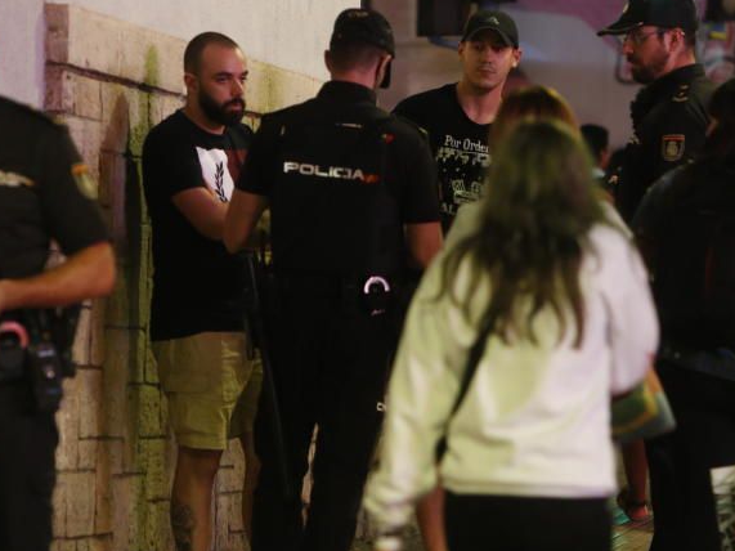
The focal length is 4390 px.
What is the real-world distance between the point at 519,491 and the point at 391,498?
1.03 feet

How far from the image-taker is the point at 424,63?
1578 inches

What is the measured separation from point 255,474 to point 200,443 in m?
0.93

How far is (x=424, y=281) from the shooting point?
378 inches

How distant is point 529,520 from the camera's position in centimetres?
902

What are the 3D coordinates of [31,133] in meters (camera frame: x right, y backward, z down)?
(-0.83, -10.89, -0.35)

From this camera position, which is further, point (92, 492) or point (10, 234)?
point (92, 492)

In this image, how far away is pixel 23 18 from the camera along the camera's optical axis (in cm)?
1460

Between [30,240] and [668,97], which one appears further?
[668,97]

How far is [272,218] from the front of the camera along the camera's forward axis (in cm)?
1434

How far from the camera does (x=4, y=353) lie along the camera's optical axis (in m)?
10.6

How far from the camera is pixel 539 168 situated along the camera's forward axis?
370 inches

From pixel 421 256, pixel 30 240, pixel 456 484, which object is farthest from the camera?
pixel 421 256

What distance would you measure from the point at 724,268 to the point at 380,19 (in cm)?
222

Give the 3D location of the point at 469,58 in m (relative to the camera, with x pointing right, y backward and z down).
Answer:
(0.39, -16.89, -0.83)

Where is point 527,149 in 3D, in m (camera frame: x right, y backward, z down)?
(0.34, -9.44, -0.27)

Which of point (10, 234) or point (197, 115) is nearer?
point (10, 234)

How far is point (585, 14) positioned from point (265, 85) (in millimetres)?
30768

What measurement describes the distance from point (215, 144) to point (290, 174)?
63.8 inches

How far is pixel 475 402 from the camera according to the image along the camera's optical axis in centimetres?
920

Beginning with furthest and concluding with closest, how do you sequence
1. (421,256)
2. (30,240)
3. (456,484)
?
(421,256)
(30,240)
(456,484)

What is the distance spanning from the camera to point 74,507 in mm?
15068

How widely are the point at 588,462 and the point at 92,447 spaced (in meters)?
6.33
